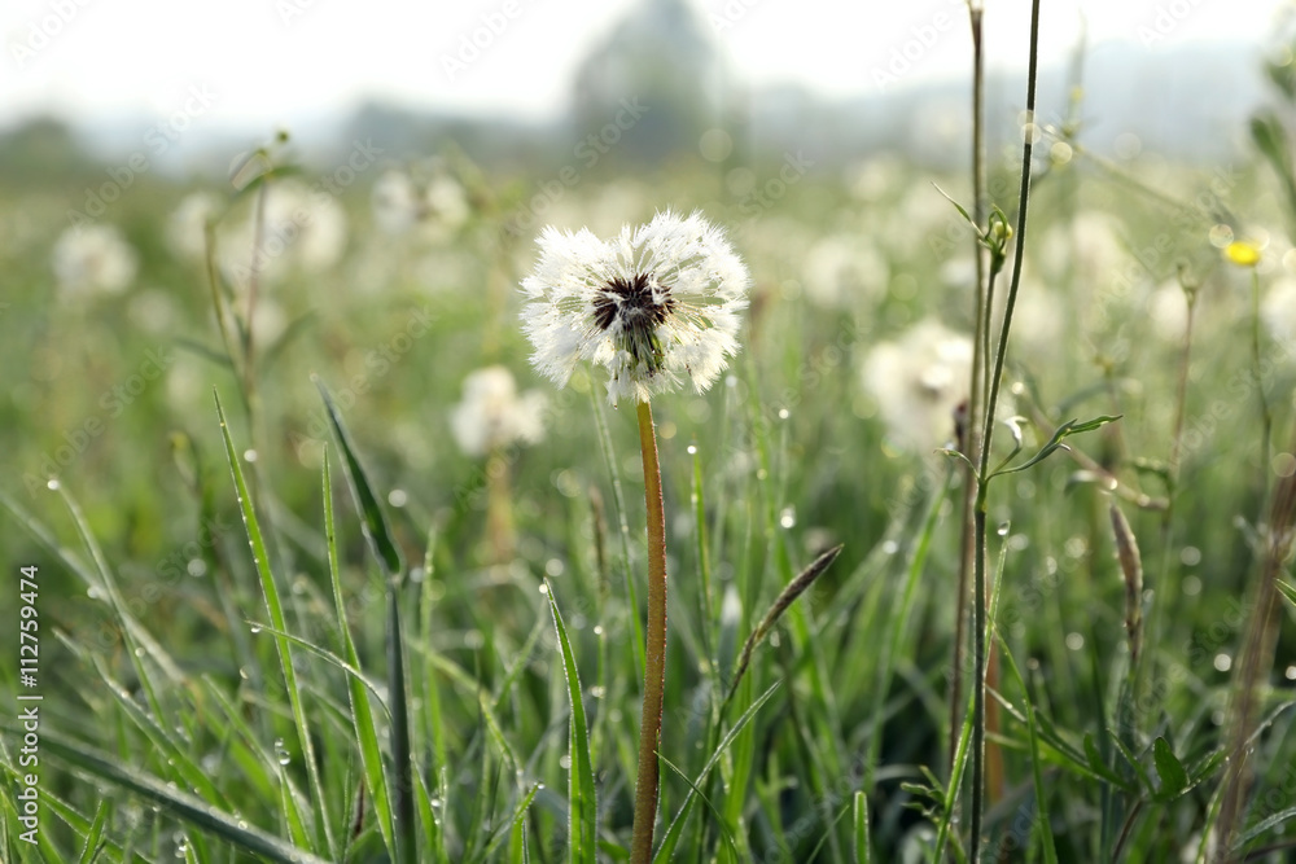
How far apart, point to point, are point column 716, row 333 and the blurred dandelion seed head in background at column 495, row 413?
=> approx. 34.3 cm
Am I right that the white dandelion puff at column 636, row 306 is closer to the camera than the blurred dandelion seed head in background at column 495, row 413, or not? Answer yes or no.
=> yes
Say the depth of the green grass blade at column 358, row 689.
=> approx. 32.5 cm
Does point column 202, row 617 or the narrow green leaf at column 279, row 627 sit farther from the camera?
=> point column 202, row 617
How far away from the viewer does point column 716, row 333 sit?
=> approx. 31.1 cm
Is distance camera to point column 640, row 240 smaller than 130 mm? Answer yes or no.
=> no
